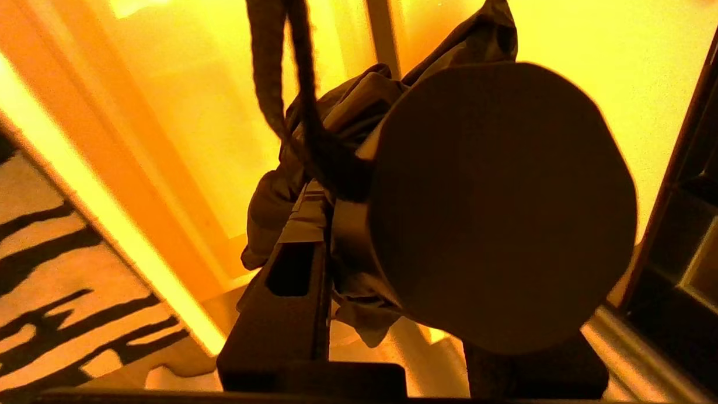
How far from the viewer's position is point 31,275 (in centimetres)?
64.2

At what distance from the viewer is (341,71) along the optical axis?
1.205 ft

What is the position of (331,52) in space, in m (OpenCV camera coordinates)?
(-0.026, -0.141, 0.355)

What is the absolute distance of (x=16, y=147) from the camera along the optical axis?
55.4 centimetres

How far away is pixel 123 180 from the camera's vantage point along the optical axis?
28.8 centimetres

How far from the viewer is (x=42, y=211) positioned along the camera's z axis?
60.0 centimetres

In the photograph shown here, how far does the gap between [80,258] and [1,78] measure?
1.871ft

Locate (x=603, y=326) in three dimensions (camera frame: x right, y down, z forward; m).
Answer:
(0.430, 0.219, 0.662)

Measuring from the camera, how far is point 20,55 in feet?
0.729

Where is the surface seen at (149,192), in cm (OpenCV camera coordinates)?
(-18.6, -0.8, 33.1)

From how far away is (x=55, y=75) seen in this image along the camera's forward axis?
25.5 centimetres

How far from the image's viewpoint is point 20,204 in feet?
1.913

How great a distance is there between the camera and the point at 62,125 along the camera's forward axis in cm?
23.3
